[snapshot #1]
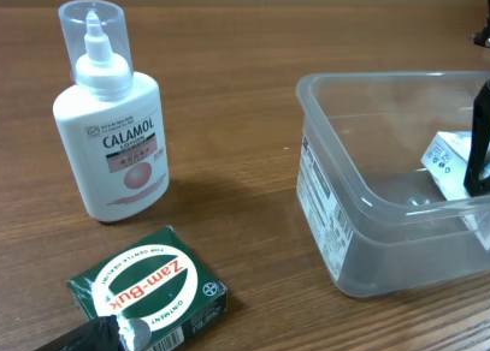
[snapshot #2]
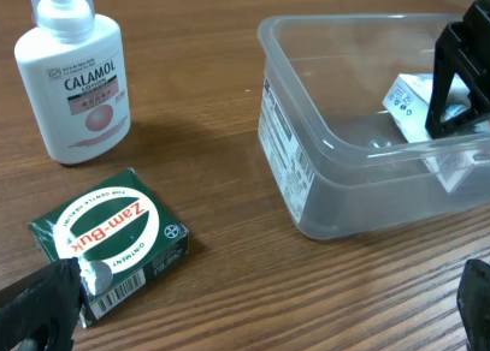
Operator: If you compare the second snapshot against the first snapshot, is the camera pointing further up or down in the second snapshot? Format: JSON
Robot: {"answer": "down"}
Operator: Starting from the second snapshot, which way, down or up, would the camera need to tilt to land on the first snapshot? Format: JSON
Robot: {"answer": "up"}
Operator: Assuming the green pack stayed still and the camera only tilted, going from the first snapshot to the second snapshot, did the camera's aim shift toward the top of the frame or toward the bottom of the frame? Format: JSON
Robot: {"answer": "toward the bottom of the frame"}
